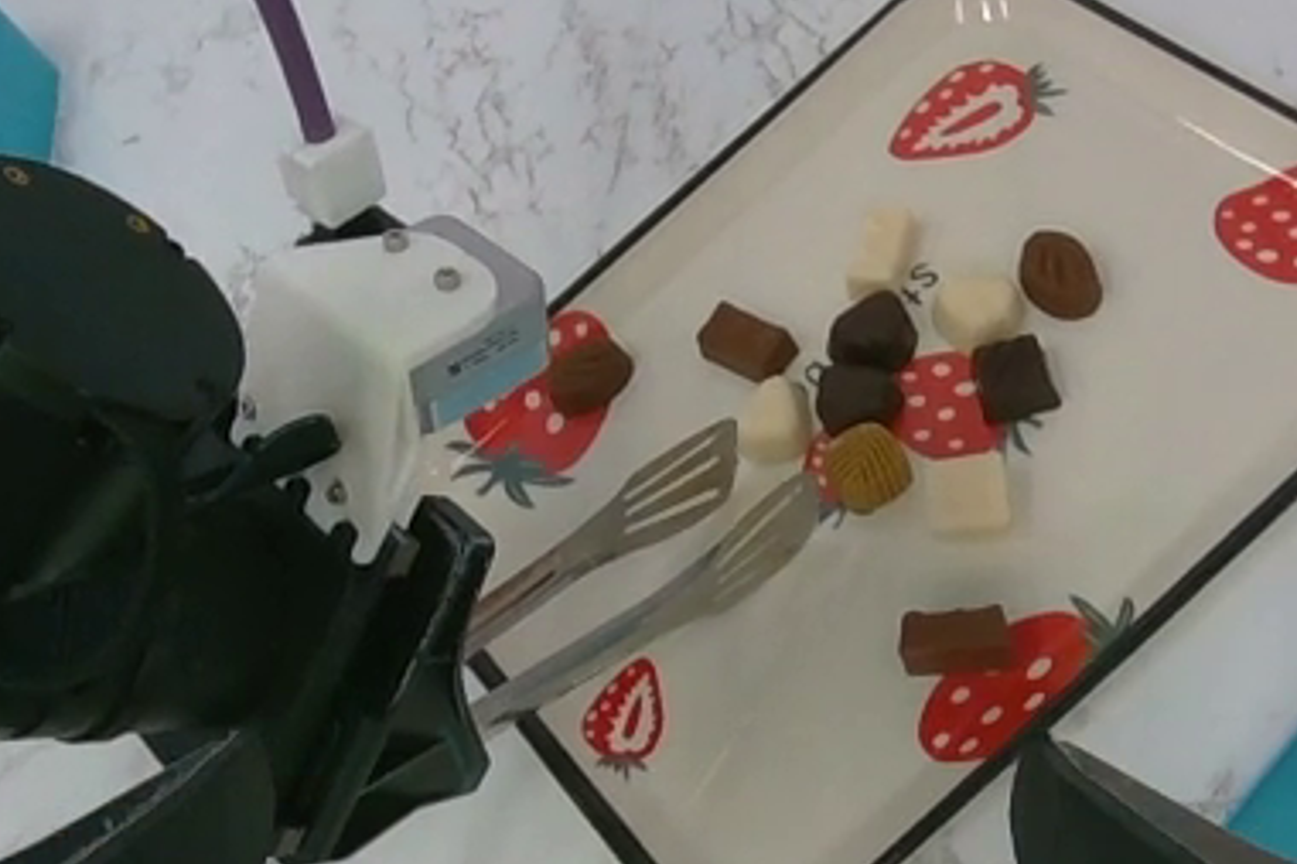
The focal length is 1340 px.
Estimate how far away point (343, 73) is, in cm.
67.8
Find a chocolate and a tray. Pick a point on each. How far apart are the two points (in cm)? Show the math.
Chocolate: pixel (742, 343), depth ≈ 51.2 cm
Tray: pixel (766, 780), depth ≈ 45.3 cm
Offset across the image ≈ 15.9 cm
Depth offset = 51.2 - 45.3 = 5.9 cm
Total distance = √(offset across the image² + depth offset²) = √(15.9² + 5.9²) = 17.0 cm
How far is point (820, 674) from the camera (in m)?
0.461
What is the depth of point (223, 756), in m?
0.138
